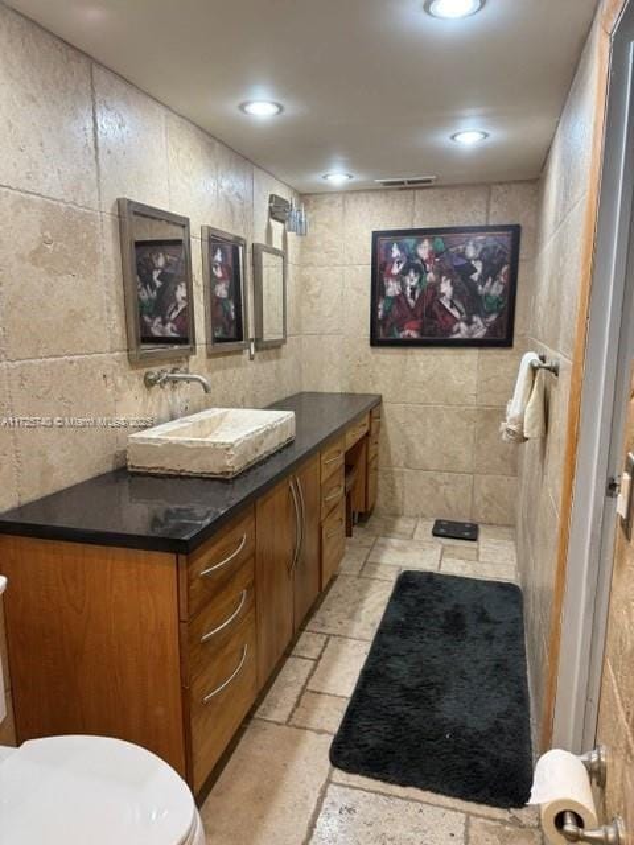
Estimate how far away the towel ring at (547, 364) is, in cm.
215.6
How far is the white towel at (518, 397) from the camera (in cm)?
241.4
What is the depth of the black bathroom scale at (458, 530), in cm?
400.4
